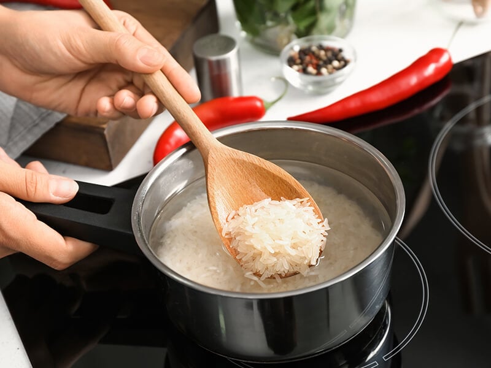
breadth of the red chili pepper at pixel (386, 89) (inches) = 0.7
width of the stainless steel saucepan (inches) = 5.3
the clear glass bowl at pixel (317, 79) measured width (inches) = 2.3
